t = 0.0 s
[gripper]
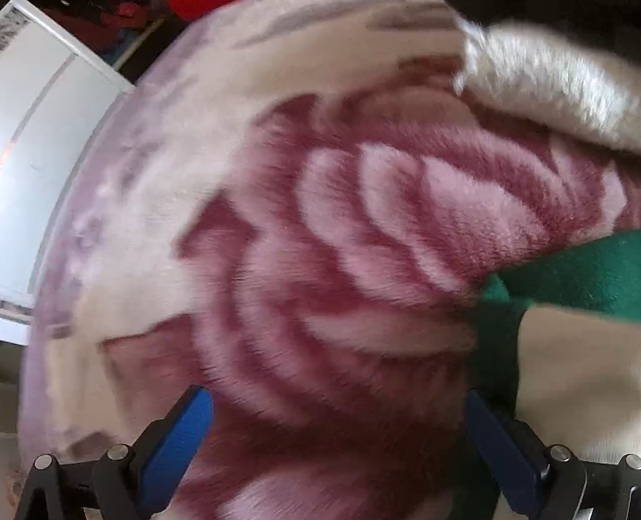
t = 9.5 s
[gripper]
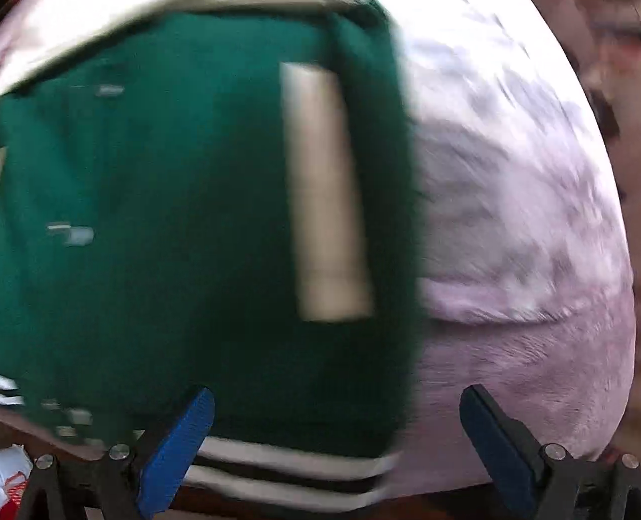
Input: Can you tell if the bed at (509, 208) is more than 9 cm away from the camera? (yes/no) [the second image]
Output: yes
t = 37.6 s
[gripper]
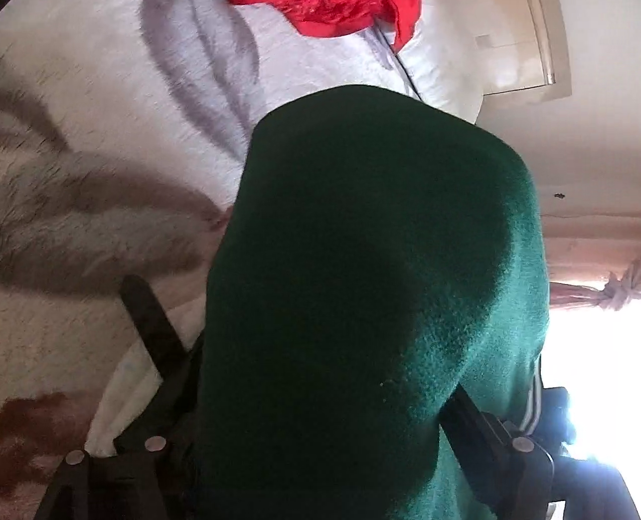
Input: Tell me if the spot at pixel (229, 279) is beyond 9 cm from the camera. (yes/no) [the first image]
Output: yes
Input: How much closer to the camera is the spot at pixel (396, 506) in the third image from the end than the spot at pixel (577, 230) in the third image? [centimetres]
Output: 102.3 cm
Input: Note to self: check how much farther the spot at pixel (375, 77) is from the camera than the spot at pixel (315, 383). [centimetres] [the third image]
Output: approximately 39.8 cm
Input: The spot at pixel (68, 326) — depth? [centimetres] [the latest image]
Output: approximately 14.1 cm
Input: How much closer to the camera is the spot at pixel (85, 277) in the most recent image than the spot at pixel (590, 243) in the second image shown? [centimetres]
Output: 2.6 cm
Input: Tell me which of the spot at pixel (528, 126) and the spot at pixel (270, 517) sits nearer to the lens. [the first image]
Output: the spot at pixel (270, 517)
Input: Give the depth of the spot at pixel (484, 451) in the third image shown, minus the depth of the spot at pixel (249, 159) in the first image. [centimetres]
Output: -16.2 cm
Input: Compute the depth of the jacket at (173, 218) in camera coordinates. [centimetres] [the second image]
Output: approximately 16.7 cm
